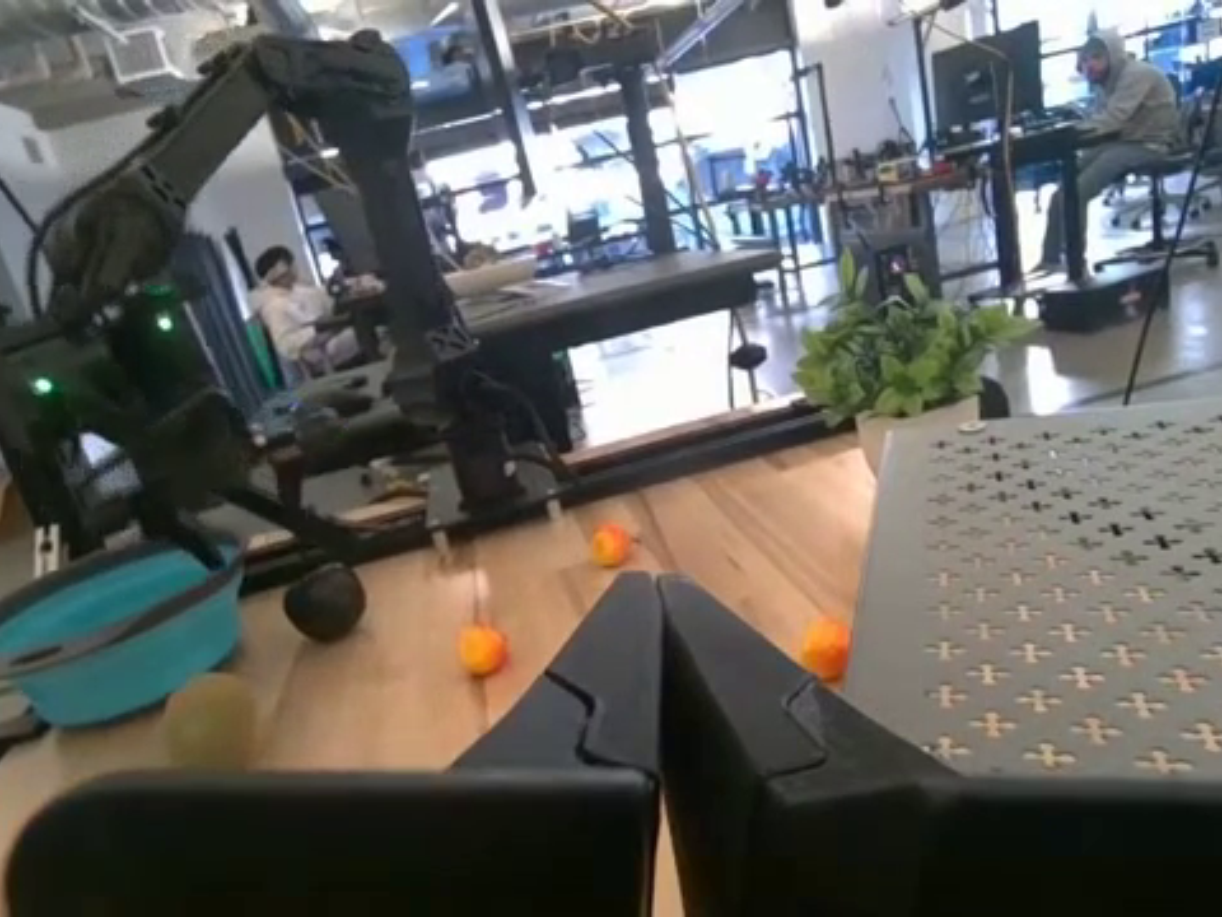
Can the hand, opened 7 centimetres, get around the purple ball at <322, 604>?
Yep.

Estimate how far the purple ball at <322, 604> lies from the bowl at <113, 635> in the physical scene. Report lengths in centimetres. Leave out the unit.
13.4

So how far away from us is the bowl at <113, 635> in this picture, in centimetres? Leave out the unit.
53.0

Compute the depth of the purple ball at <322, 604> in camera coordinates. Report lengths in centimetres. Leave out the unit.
60.4

